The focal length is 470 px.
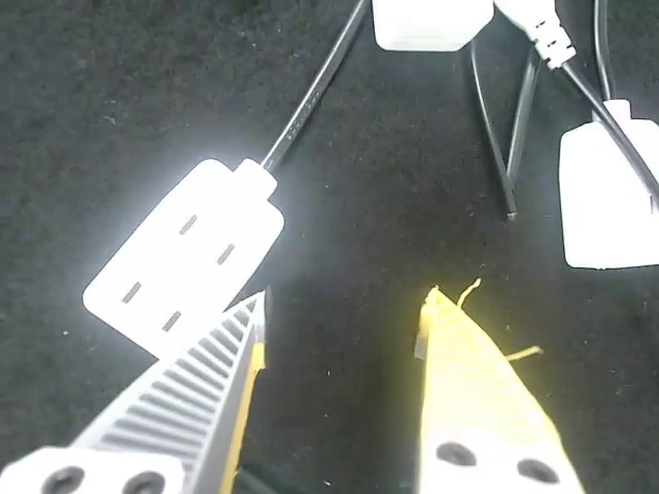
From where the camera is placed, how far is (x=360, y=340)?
0.499 ft

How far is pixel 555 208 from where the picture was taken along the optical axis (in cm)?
16.7

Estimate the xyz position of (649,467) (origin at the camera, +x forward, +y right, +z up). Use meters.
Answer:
(0.186, 0.133, -0.091)

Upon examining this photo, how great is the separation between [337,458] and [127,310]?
0.084 metres

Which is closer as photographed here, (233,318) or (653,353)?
(233,318)

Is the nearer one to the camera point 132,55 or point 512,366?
point 132,55

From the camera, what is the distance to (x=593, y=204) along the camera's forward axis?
0.500 ft

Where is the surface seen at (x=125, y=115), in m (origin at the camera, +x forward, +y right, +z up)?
(0.133, -0.054, 0.035)

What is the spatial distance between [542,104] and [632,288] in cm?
7.9

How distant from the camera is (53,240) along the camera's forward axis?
0.426 feet

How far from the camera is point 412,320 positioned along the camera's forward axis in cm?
15.6

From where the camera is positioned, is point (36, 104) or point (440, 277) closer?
point (36, 104)

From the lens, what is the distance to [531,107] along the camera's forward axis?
6.45 inches

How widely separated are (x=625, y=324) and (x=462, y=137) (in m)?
0.097

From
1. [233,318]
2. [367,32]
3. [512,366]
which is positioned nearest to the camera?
[233,318]

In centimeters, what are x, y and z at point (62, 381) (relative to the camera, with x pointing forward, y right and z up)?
(13.2, -7.2, -4.0)

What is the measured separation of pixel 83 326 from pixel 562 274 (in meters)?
0.159

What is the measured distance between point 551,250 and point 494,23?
8.1 cm

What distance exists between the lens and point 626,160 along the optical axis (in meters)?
0.151

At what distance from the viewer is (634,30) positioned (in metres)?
0.176

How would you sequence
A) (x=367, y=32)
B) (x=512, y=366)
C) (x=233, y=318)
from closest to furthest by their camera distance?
(x=233, y=318) < (x=367, y=32) < (x=512, y=366)

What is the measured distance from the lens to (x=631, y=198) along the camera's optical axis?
0.495 ft

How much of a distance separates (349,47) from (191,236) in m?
0.077
